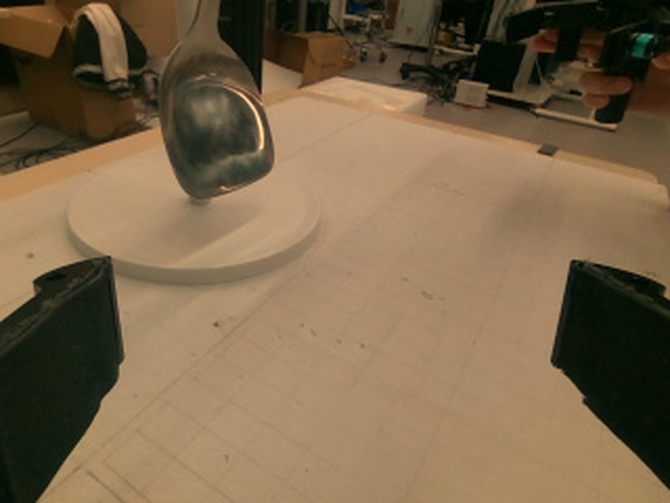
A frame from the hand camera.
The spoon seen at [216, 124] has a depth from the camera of 26.6 cm.
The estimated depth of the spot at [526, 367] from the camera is 27.8 cm.
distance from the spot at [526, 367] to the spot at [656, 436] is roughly 21.9 cm
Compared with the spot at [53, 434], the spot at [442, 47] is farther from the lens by 475.8 cm.
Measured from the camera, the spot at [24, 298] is 26.7 cm away.
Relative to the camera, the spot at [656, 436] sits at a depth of 7.3 cm.
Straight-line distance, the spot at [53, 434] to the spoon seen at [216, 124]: 23.1 cm.
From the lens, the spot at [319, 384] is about 24.6 cm away.
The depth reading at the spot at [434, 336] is 29.0 cm.
